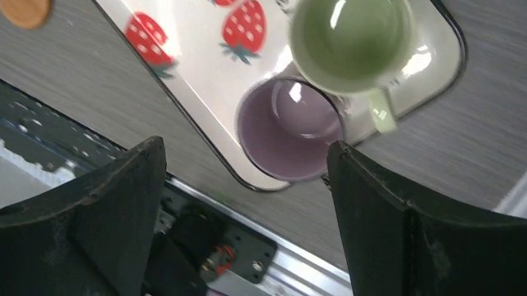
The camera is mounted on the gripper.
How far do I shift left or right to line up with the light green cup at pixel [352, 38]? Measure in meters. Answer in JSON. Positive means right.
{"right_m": 0.094}
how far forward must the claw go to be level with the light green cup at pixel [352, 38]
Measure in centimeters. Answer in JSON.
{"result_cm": 16.9}
